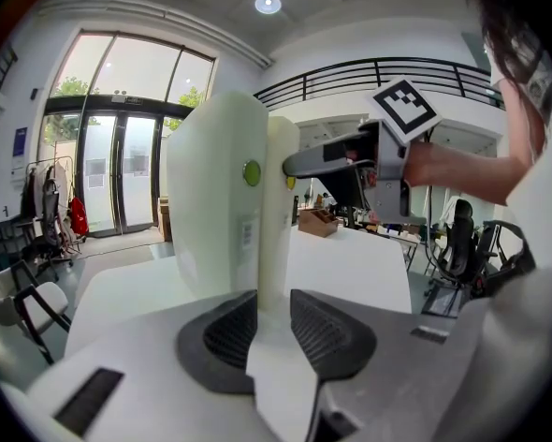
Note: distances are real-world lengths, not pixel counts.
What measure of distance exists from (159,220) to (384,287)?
123.44 inches

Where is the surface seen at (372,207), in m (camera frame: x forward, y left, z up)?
(0.141, -0.110, 0.015)

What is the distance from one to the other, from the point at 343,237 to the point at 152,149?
352.9 centimetres

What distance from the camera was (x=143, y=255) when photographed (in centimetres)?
153.6

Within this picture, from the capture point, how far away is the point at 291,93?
102.62 inches

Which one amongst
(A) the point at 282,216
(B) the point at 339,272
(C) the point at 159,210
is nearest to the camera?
(A) the point at 282,216

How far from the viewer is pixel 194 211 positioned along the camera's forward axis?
0.164 meters

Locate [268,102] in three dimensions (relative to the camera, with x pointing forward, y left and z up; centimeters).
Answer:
(304.9, 19.7, 313.5)

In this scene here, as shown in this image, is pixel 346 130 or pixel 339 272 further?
pixel 346 130

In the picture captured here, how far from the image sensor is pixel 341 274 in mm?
355

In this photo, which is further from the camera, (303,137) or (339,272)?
(303,137)

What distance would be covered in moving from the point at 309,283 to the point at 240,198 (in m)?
0.278

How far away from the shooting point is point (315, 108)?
2192mm

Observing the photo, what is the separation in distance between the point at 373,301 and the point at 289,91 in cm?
402.9

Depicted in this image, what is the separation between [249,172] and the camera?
139 millimetres

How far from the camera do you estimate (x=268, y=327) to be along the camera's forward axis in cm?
19.6

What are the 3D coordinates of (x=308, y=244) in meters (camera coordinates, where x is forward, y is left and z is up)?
(0.570, -0.134, -0.099)

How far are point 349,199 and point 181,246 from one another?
0.942ft

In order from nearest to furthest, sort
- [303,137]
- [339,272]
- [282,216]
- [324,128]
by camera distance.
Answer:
[282,216] → [339,272] → [324,128] → [303,137]

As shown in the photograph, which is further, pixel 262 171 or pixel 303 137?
pixel 303 137

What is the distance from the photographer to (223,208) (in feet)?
0.440

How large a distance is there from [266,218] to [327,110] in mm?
2911

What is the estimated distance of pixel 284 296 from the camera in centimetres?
27.4
